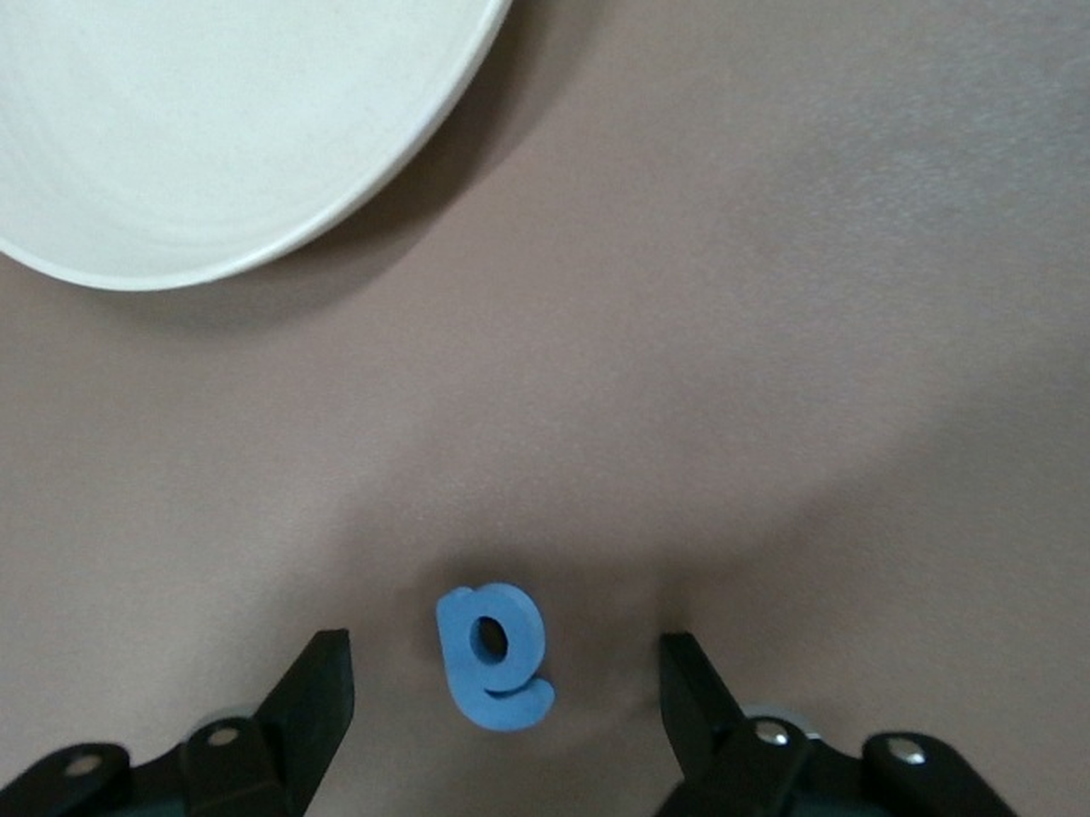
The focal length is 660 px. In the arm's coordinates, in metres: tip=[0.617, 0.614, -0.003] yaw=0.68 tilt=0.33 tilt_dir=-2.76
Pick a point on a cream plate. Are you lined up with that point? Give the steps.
Cream plate: at (188, 137)
Spot straight below the gripper: (505, 650)
Offset right in the image ≈ -0.084 m
Offset up in the image ≈ 0.135 m
Image right, in the arm's axes = (cos(yaw), sin(yaw)) = (cos(0.68), sin(0.68)) = (0.778, 0.629)
Image up, in the arm's axes = (-sin(yaw), cos(yaw)) = (-0.629, 0.778)
Move = offset right × image right + offset up × image up = -0.084 × (0.778, 0.629) + 0.135 × (-0.629, 0.778) = (-0.150, 0.052) m
Target = tip + move = (0.617, 0.614) + (-0.150, 0.052) = (0.467, 0.666) m
Distance to move = √((-0.150)² + 0.052²) = 0.159 m
Lined up (within 0.02 m)? 0.159 ≥ 0.02, so no
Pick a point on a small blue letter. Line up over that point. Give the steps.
Small blue letter: at (498, 690)
Spot straight below the gripper: (505, 650)
Offset right in the image ≈ 0.003 m
Offset up in the image ≈ -0.004 m
Image right, in the arm's axes = (cos(yaw), sin(yaw)) = (cos(0.68), sin(0.68)) = (0.778, 0.629)
Image up, in the arm's axes = (-sin(yaw), cos(yaw)) = (-0.629, 0.778)
Move = offset right × image right + offset up × image up = 0.003 × (0.778, 0.629) + (-0.004) × (-0.629, 0.778) = (0.005, -0.001) m
Target = tip + move = (0.617, 0.614) + (0.005, -0.001) = (0.622, 0.613) m
Distance to move = √(0.005² + (-0.001)²) = 0.005 m
Lined up before moving (within 0.02 m)? 0.005 < 0.02, so yes
